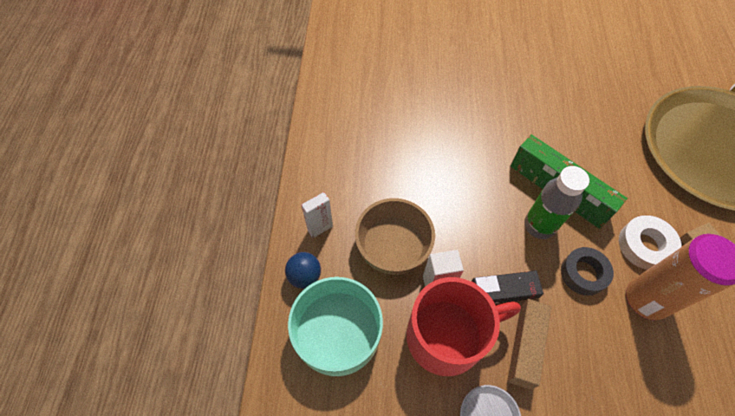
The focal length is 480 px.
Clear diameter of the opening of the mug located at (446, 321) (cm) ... 7.9
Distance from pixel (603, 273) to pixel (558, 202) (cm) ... 11.2
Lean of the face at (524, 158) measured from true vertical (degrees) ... 0
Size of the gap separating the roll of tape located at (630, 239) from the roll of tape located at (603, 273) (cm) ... 3.4
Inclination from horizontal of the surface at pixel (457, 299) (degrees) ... 90
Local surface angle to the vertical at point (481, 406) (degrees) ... 90
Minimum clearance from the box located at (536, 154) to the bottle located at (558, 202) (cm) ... 2.4
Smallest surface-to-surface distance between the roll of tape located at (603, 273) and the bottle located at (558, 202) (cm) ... 3.0
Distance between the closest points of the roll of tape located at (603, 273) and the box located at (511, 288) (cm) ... 3.5
